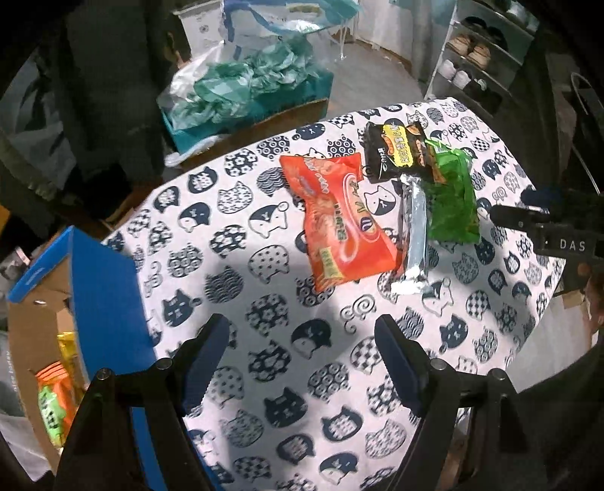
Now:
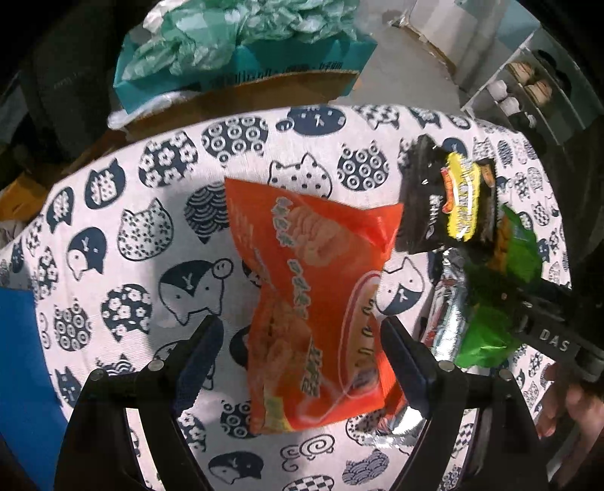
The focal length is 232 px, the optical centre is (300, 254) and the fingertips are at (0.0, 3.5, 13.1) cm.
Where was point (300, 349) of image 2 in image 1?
[331, 214]
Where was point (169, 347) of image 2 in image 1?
[259, 252]
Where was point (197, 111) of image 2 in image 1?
[229, 146]
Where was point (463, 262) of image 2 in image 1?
[414, 179]
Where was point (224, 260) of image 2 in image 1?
[283, 202]
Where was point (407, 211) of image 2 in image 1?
[370, 162]
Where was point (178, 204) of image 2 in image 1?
[252, 181]
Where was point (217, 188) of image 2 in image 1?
[271, 171]
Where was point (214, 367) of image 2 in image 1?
[288, 257]
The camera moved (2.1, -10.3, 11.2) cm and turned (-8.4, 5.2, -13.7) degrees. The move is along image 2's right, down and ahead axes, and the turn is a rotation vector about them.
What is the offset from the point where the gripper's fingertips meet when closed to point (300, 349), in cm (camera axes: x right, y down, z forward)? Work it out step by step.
In image 1: (331, 214)
Lens distortion: small
Without the rotation = (331, 214) rotated by (8.4, -5.2, 13.7) degrees = (324, 185)
Shift in y = 185 - 349 = -164 px
Pixels from centre = 185 - 254 = -69 px
Depth = (focal length · move down - pixels from centre · move ahead) / shift = (232 · (-10.3) - (-69) · 11.2) / (-164) = (-2389.6 - (-772.8)) / (-164) = -1616.8 / (-164) = 9.9 cm
Right of the camera ≈ 0.0 cm
Down from the camera ≈ 4.3 cm
From the fingertips = (right, down, depth) - fingertips = (0.0, 4.3, 9.9) - (0.0, 3.5, 13.1) = (0.0, 0.8, -3.2) cm
Between the fingers? maybe
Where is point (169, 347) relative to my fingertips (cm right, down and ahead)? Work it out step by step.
In image 1: (259, 252)
Lens distortion: too large to triangulate
Estimated depth ≈ 11.5 cm
Right of the camera ≈ -7.9 cm
Down from the camera ≈ 5.6 cm
From the fingertips = (right, down, depth) - fingertips = (-7.9, 5.6, 11.5) - (0.0, 3.5, 13.1) = (-7.9, 2.1, -1.6) cm
Between the fingers? no
